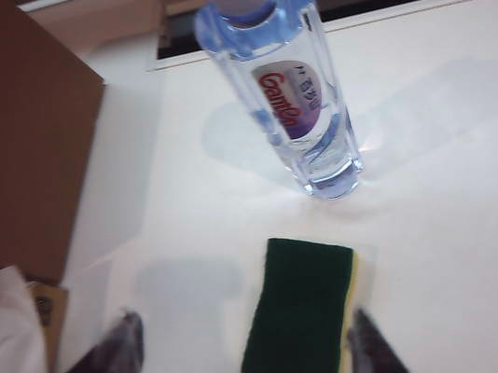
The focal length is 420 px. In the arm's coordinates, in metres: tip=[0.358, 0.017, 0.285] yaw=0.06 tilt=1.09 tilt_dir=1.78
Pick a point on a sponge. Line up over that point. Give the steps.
Sponge: pixel (297, 330)
Where the gripper would land: (374, 371)
Offset right in the image ≈ -0.052 m
Offset up in the image ≈ 0.024 m
Image right, in the arm's axes = (cos(yaw), sin(yaw)) = (cos(0.06), sin(0.06)) = (0.998, 0.060)
Image up, in the arm's axes = (-sin(yaw), cos(yaw)) = (-0.060, 0.998)
Move = offset right * image right + offset up * image up = -0.052 * (0.998, 0.060) + 0.024 * (-0.060, 0.998) = (-0.053, 0.021) m
Goal = tip + move = (0.358, 0.017) + (-0.053, 0.021) = (0.305, 0.038) m
Length of the move = sqrt((-0.053)^2 + 0.021^2) = 0.057 m
Lined up already (within 0.02 m)? 0.057 >= 0.02, so no
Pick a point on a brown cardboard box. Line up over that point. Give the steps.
Brown cardboard box: pixel (44, 93)
Where the gripper would land: (374, 371)
Offset right in the image ≈ -0.290 m
Offset up in the image ≈ 0.230 m
Image right, in the arm's axes = (cos(yaw), sin(yaw)) = (cos(0.06), sin(0.06)) = (0.998, 0.060)
Image up, in the arm's axes = (-sin(yaw), cos(yaw)) = (-0.060, 0.998)
Move = offset right * image right + offset up * image up = -0.290 * (0.998, 0.060) + 0.230 * (-0.060, 0.998) = (-0.303, 0.212) m
Goal = tip + move = (0.358, 0.017) + (-0.303, 0.212) = (0.055, 0.229) m
Length of the move = sqrt((-0.303)^2 + 0.212^2) = 0.370 m
Lined up already (within 0.02 m)? 0.370 >= 0.02, so no
